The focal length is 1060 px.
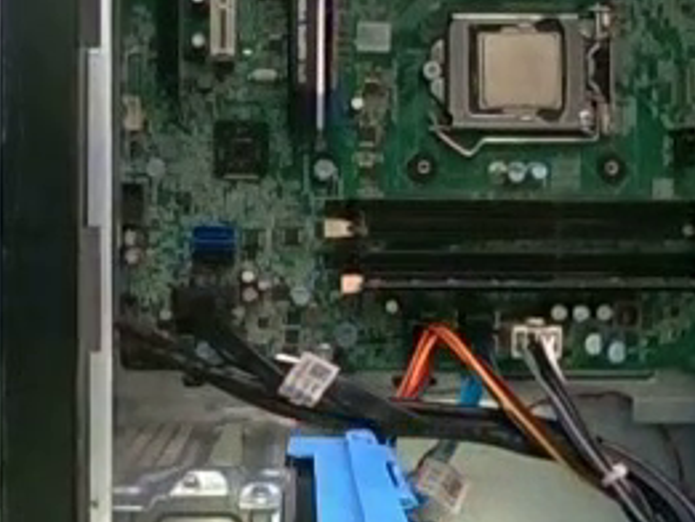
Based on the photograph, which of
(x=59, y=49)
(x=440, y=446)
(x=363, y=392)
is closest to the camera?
(x=59, y=49)

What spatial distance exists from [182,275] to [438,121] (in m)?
0.117

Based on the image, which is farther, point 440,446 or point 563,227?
point 563,227

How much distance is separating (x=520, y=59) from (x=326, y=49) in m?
0.103

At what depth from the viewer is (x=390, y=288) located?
0.406m

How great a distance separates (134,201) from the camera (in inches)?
15.77

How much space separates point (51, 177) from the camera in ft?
0.828

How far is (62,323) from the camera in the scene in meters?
0.253

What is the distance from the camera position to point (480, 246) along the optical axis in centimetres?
41.2

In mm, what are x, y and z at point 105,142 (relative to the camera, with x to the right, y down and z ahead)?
(-61, -30, 262)

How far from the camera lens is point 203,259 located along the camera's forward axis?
0.404m

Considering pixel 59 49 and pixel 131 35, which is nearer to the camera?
pixel 59 49

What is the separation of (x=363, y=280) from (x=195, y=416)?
0.087 metres

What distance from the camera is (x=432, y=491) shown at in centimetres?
37.9

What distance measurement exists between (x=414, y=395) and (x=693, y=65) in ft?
0.583

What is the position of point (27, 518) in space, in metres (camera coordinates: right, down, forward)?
(-0.078, 0.062, 0.252)

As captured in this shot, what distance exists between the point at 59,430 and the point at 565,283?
0.734ft

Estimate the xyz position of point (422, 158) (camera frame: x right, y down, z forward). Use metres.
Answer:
(0.029, -0.040, 0.416)

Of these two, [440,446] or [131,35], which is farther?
[131,35]

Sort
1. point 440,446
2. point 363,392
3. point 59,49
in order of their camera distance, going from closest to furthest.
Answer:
point 59,49 → point 363,392 → point 440,446

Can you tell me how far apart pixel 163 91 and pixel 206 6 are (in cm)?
3.7

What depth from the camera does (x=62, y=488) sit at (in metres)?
0.253

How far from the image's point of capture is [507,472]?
43.7 cm
